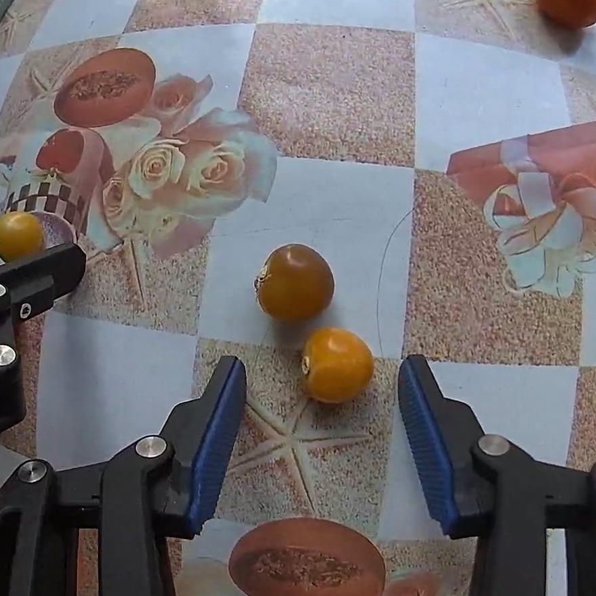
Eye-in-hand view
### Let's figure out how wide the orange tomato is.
0.021 m

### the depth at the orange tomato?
0.111 m

